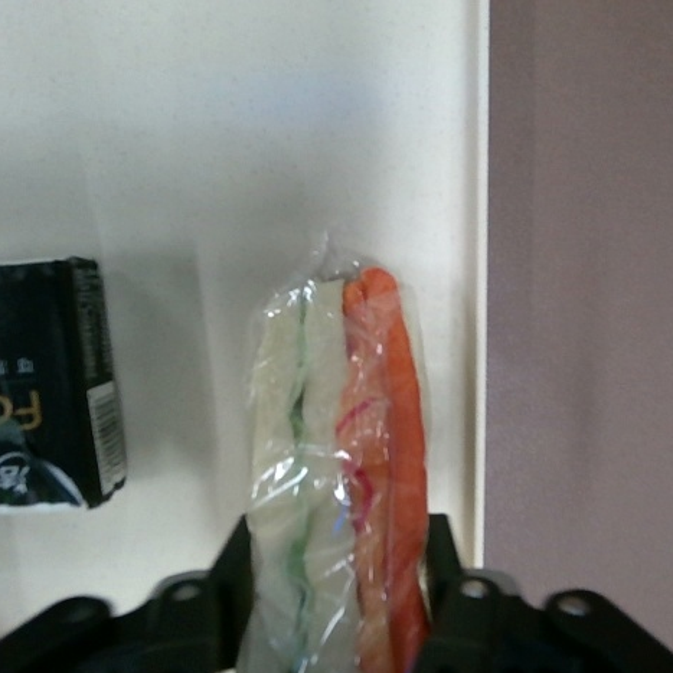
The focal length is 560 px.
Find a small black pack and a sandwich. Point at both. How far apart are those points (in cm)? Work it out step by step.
Small black pack: pixel (3, 382), depth ≈ 15.0 cm
Sandwich: pixel (335, 433), depth ≈ 14.5 cm
Offset in the image plane ≈ 9.2 cm
Depth offset = 15.0 - 14.5 = 0.5 cm
Distance = √(offset in the image plane² + depth offset²) = √(9.2² + 0.5²) = 9.2 cm
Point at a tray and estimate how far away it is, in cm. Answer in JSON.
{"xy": [205, 144], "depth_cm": 17.8}
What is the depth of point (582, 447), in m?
0.202
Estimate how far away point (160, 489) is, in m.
0.189
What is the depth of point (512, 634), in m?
0.095
